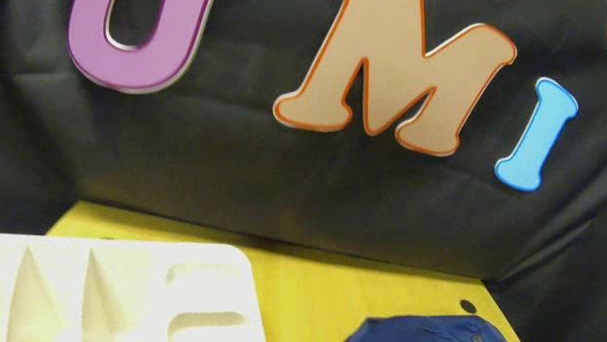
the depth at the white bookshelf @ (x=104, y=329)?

About 29.6cm

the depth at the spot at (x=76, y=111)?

About 41.4cm

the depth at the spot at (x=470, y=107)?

About 47.5cm

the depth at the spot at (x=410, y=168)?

About 53.9cm

